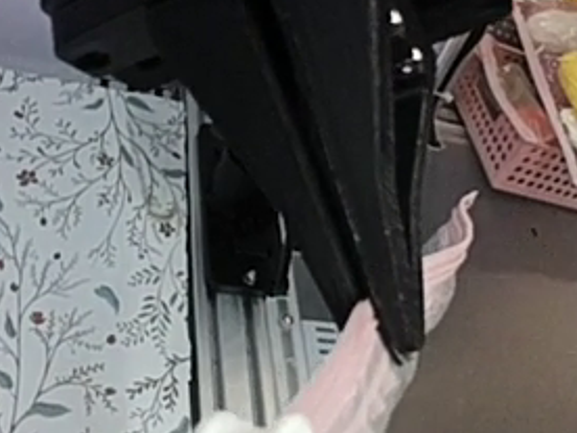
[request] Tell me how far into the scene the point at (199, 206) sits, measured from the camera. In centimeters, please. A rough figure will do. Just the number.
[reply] 63
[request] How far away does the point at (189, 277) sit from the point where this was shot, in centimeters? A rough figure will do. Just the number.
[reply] 58
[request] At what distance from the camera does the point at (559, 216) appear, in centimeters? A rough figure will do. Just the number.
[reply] 82
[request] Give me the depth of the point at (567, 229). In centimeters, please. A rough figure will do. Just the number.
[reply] 81
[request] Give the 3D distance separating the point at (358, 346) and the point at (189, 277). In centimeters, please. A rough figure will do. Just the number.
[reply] 46
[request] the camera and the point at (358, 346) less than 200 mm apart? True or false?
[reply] True
